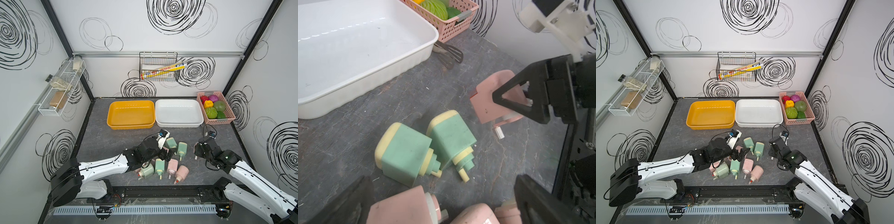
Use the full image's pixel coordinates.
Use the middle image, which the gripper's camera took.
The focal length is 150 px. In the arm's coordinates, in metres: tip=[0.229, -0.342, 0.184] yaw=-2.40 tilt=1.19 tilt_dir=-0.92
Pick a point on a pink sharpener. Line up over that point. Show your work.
Pink sharpener: pixel (400, 212)
Where the gripper would land: (421, 205)
Offset right in the image ≈ -0.021 m
Offset up in the image ≈ -0.007 m
Image right, in the arm's axes = (cos(yaw), sin(yaw)) = (cos(-2.40), sin(-2.40)) = (-0.737, -0.675)
Image up, in the arm's axes = (-sin(yaw), cos(yaw)) = (0.675, -0.737)
Move = offset right * image right + offset up * image up = -0.021 * (-0.737, -0.675) + (-0.007) * (0.675, -0.737) = (0.011, 0.019) m
New position = tip + move = (0.229, -0.342) + (0.011, 0.019) = (0.240, -0.323) m
Distance to move = sqrt(0.011^2 + 0.019^2) = 0.022 m
Already lined up (within 0.02 m)? 0.022 >= 0.02, so no
